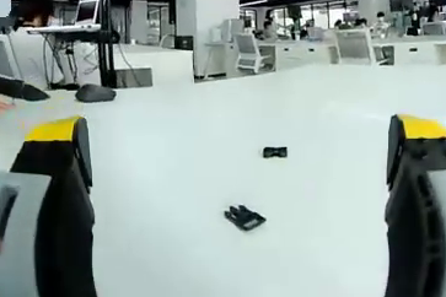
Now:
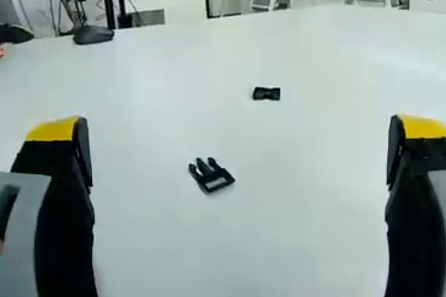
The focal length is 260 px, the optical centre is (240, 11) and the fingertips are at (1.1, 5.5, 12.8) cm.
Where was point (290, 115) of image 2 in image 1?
[300, 169]
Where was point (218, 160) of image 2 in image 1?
[247, 206]
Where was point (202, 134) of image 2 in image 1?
[227, 188]
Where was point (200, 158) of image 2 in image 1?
[233, 206]
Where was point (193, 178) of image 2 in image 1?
[230, 221]
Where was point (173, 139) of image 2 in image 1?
[203, 193]
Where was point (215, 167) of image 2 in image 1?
[247, 212]
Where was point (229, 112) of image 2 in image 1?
[246, 168]
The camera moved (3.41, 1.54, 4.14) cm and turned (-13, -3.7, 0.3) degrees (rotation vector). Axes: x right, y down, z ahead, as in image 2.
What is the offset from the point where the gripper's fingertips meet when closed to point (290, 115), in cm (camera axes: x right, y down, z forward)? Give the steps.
Match in image 1: (300, 169)
Lens distortion: too large to triangulate
Estimated depth ≈ 21.6 cm
Right of the camera ≈ 4.5 cm
Down from the camera ≈ 9.4 cm
Offset = (right, down, depth) − fingertips = (4.5, 9.4, 21.6) − (1.1, 5.5, 12.8) = (3.4, 3.9, 8.8) cm
If I closed now, would that point be between the fingertips? no
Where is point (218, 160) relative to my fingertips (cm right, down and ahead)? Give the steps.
Match in image 1: (247, 206)
Lens distortion: too large to triangulate
Estimated depth ≈ 15.9 cm
Right of the camera ≈ -1.5 cm
Down from the camera ≈ 10.4 cm
Offset = (right, down, depth) − fingertips = (-1.5, 10.4, 15.9) − (1.1, 5.5, 12.8) = (-2.6, 4.9, 3.1) cm
If I closed now, would that point be between the fingertips? no
